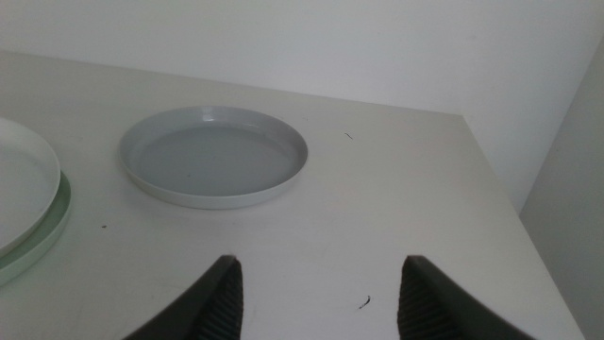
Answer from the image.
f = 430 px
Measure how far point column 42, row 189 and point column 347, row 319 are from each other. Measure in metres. 0.281
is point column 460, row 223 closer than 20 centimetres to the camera nope
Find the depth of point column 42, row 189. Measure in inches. 14.6
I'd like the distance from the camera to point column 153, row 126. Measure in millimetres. 464
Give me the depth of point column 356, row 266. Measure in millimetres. 336
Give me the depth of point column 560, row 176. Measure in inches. 24.2
